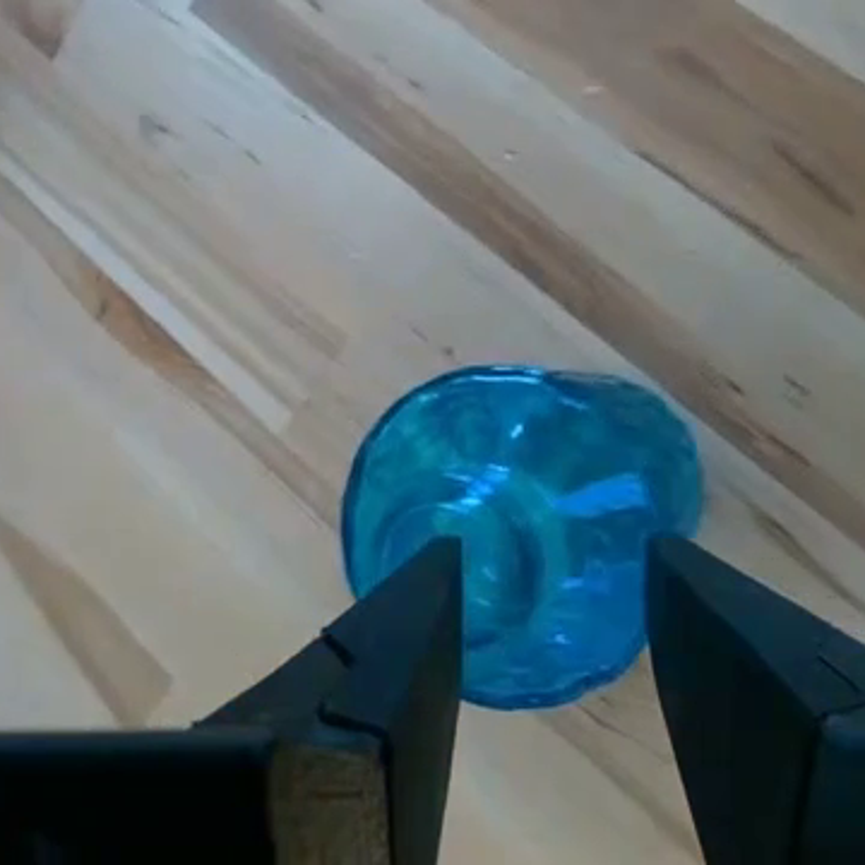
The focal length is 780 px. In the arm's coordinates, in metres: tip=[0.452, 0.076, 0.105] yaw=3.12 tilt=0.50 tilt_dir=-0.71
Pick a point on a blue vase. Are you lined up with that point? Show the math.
Blue vase: at (527, 460)
Spot straight below the gripper: (597, 537)
Gap right in the image ~ -0.012 m
Gap up in the image ~ 0.013 m
Image right, in the arm's axes = (cos(yaw), sin(yaw)) = (cos(3.12), sin(3.12)) = (-1.000, 0.022)
Image up, in the arm's axes = (-sin(yaw), cos(yaw)) = (-0.022, -1.000)
Move = gap right * image right + gap up * image up = -0.012 * (-1.000, 0.022) + 0.013 * (-0.022, -1.000) = (0.012, -0.013) m
Goal = tip + move = (0.452, 0.076) + (0.012, -0.013) = (0.464, 0.063) m
Distance to move = sqrt(0.012**2 + (-0.013)**2) = 0.018 m
Lined up (within 0.02 m)? 0.018 < 0.02, so yes
